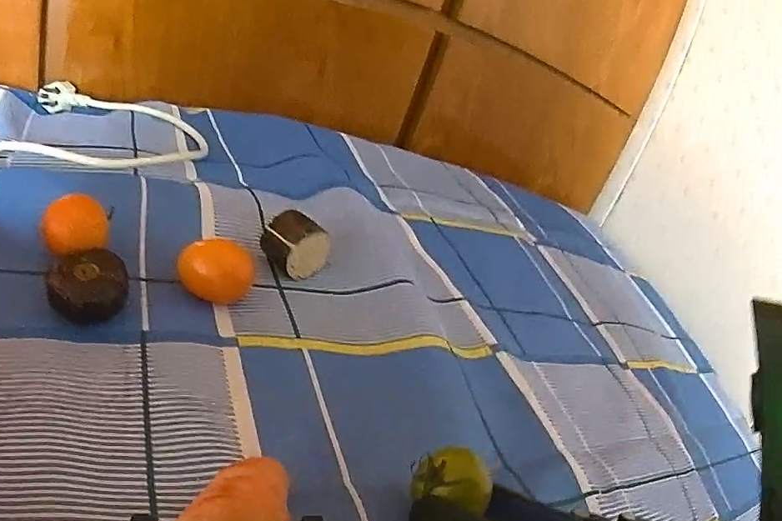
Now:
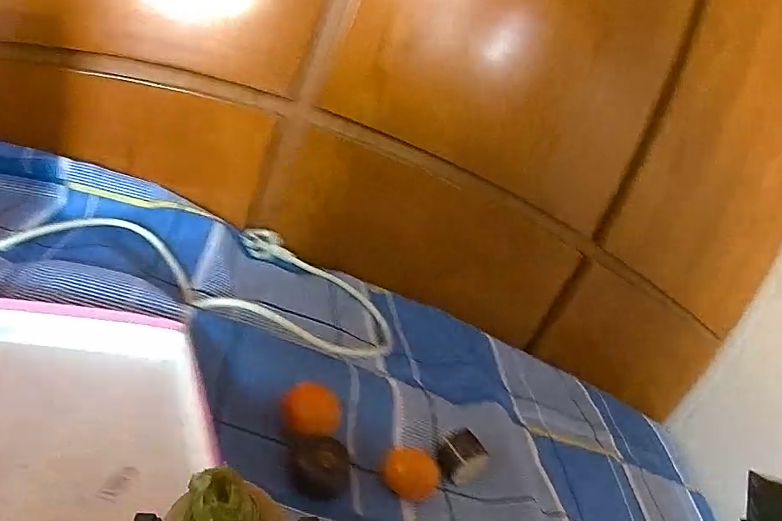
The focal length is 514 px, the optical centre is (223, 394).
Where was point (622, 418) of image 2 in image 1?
[532, 205]
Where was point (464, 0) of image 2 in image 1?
out of view
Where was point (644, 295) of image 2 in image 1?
[525, 70]
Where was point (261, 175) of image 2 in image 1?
[37, 29]
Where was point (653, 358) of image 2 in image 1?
[555, 141]
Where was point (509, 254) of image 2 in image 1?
[345, 43]
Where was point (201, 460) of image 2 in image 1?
out of view
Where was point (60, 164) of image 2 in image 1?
out of view
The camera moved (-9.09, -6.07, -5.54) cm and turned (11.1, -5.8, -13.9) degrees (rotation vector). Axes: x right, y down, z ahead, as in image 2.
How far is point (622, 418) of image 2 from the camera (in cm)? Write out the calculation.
Match in image 1: (532, 205)
Lens distortion: too large to triangulate
Estimated depth ≈ 53.2 cm
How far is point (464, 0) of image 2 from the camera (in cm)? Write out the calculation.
Match in image 1: out of view, so can't triangulate
Estimated depth ≈ 33.4 cm
